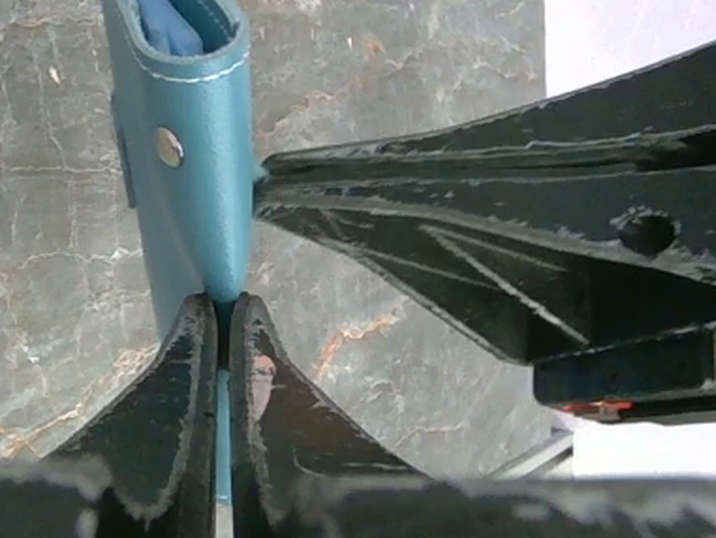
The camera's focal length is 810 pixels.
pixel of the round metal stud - (170, 149)
